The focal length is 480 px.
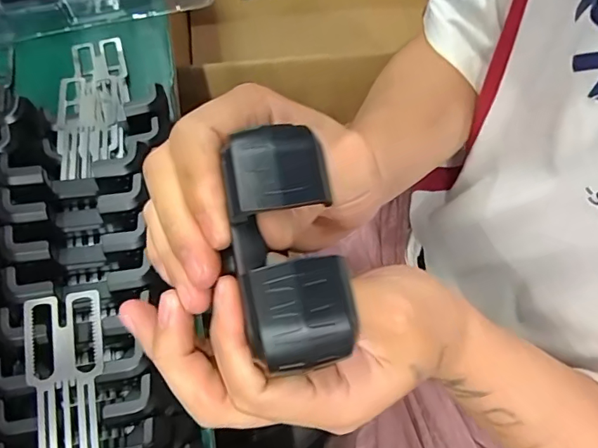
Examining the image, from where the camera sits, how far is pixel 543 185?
10.72 inches

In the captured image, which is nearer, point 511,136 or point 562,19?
point 562,19

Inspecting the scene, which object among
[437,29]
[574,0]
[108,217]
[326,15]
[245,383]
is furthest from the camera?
[326,15]

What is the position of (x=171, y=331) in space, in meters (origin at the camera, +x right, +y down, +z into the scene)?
(-0.047, 0.040, 0.173)

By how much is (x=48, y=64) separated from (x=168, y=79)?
11.7 cm

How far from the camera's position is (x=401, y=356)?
180 mm

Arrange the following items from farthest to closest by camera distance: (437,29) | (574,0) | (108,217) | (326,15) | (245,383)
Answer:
1. (326,15)
2. (437,29)
3. (108,217)
4. (574,0)
5. (245,383)

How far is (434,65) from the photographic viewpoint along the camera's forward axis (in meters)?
0.344

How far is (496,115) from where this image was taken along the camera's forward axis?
1.100 feet

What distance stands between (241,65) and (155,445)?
49.6 cm

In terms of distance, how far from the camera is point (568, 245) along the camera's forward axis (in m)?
0.270

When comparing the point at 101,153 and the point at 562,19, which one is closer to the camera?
the point at 562,19

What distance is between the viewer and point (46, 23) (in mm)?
440

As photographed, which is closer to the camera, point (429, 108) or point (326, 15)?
point (429, 108)

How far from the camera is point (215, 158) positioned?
0.166 metres

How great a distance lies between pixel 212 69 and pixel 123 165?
35.8cm

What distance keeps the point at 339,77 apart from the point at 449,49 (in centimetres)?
30.6

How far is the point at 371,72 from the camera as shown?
64.3 centimetres

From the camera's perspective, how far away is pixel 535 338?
0.326 metres

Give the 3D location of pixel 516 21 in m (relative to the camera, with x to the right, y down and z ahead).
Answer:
(0.126, -0.117, 0.291)

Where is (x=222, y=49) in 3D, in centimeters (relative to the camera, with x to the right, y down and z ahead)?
(-15.2, -34.5, 96.5)

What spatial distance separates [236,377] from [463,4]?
0.290m

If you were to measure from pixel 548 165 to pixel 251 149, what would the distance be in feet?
0.619
